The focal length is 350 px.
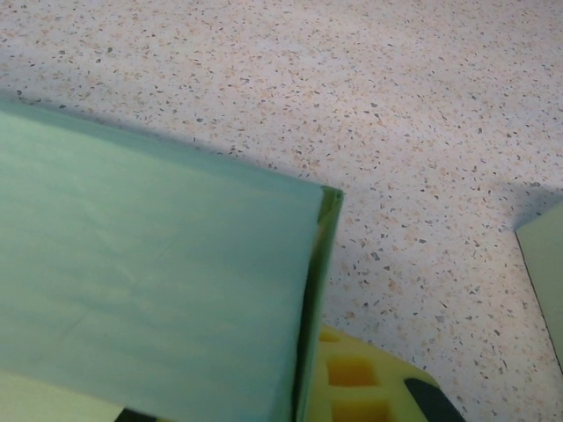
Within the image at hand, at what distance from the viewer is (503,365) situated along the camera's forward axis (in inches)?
5.95

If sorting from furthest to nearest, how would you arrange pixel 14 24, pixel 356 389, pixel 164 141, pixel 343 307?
pixel 14 24
pixel 164 141
pixel 343 307
pixel 356 389

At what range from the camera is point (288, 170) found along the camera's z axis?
186 millimetres

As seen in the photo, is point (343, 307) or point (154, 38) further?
point (154, 38)

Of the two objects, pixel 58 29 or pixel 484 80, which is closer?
pixel 58 29

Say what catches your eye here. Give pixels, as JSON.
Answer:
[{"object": "upright wall", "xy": [149, 264]}]

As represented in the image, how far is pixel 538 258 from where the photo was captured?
0.556 feet

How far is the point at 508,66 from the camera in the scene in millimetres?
264

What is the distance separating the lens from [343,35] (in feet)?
0.831

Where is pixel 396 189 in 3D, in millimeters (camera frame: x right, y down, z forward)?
(63, -14, 190)

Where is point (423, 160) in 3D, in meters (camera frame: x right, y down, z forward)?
(0.084, -0.032, 0.204)

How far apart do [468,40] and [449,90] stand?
2.79 inches

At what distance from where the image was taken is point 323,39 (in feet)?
0.814

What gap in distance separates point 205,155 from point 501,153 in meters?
0.183

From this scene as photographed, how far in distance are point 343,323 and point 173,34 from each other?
0.690 ft

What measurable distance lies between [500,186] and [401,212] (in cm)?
6.9

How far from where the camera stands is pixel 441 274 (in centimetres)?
16.9

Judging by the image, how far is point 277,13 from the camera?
256 mm
